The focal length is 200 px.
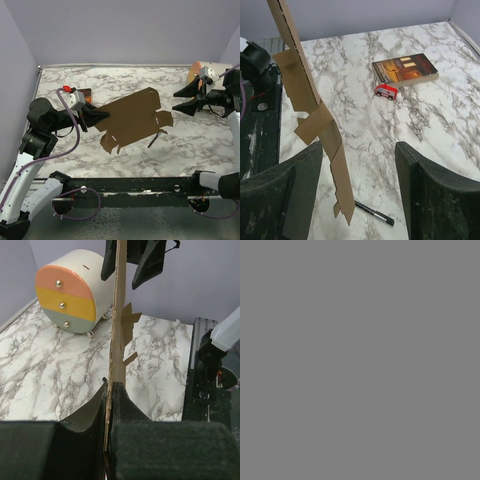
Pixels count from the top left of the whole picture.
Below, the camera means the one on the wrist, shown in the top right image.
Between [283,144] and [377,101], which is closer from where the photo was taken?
[283,144]

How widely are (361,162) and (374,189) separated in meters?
0.075

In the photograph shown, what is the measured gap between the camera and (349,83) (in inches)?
25.96

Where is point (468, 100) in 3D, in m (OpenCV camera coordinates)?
(0.334, -0.059, 0.592)

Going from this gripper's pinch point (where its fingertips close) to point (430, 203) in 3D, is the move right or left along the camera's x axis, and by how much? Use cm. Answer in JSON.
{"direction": "right", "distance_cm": 3.0}

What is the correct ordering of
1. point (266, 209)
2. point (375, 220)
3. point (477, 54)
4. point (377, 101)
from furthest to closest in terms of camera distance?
1. point (477, 54)
2. point (377, 101)
3. point (375, 220)
4. point (266, 209)

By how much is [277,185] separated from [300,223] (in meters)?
0.040

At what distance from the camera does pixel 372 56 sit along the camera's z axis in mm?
734

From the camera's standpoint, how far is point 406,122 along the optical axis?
55.9 centimetres

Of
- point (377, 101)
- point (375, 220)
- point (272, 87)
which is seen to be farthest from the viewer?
point (272, 87)

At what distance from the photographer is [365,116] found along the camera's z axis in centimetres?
58.0

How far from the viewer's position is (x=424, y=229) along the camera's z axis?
3.42 inches

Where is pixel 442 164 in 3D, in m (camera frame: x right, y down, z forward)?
(0.206, 0.111, 0.483)

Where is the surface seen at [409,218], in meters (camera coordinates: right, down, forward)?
(0.029, 0.058, 0.113)

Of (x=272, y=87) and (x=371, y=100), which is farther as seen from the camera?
(x=272, y=87)

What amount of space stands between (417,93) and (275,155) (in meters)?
0.453

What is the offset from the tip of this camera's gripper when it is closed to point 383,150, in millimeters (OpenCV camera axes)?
(63, 61, 364)

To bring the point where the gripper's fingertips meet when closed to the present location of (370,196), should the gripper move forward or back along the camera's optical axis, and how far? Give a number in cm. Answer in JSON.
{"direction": "forward", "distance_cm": 30.2}

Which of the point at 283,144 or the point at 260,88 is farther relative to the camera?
the point at 260,88

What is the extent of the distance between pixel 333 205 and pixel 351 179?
0.229 feet

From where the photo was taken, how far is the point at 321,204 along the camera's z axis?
447mm

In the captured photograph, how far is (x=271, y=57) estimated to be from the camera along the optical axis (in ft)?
2.460

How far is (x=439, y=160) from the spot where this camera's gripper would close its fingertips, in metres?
0.405

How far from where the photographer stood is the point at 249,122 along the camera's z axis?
58.8 cm

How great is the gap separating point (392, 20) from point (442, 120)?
1.745ft

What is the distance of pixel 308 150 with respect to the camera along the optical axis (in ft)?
0.407
